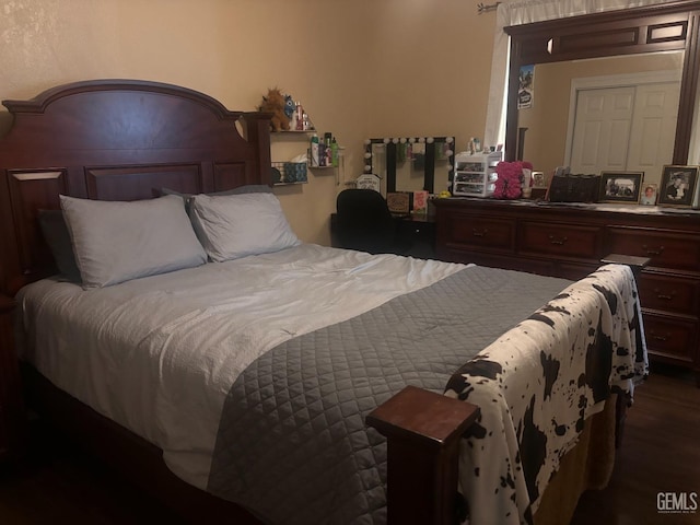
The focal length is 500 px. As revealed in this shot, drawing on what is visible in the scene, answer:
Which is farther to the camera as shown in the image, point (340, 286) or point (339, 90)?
point (339, 90)

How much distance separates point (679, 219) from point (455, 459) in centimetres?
237

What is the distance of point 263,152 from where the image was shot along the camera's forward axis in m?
3.14

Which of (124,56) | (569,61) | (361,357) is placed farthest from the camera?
(569,61)

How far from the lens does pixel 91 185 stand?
239cm

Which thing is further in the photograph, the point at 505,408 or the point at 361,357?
the point at 361,357

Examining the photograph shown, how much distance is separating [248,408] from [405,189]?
3055 millimetres

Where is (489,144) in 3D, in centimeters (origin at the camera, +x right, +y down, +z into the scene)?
(100, -84, 360)

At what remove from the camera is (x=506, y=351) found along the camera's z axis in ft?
3.77

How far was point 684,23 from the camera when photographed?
9.53 feet

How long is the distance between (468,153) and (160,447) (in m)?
2.74

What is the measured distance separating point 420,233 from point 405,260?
1260mm

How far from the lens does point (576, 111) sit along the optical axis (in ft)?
10.7

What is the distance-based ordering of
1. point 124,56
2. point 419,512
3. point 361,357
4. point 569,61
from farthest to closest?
point 569,61 → point 124,56 → point 361,357 → point 419,512

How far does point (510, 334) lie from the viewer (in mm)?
1255

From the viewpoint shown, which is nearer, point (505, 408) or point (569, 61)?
point (505, 408)

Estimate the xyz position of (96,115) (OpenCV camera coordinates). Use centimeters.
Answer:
(-120, -70, 239)

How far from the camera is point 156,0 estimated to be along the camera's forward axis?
2656 millimetres

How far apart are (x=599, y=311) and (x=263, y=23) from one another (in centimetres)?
270

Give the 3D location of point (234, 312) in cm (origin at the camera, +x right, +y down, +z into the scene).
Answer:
(-39, 17, 170)

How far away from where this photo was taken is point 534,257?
3172mm

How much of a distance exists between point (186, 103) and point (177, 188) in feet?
1.54

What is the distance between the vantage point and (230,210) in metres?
2.59
